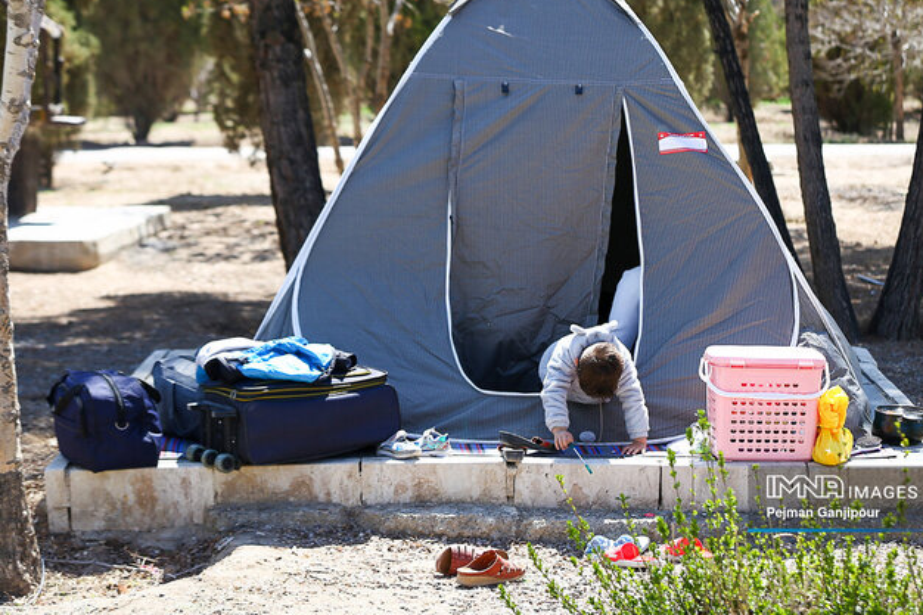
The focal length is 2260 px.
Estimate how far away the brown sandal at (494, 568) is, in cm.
794.1
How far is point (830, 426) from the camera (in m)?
9.01
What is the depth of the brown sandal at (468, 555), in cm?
810.2
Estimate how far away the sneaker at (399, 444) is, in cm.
929.7
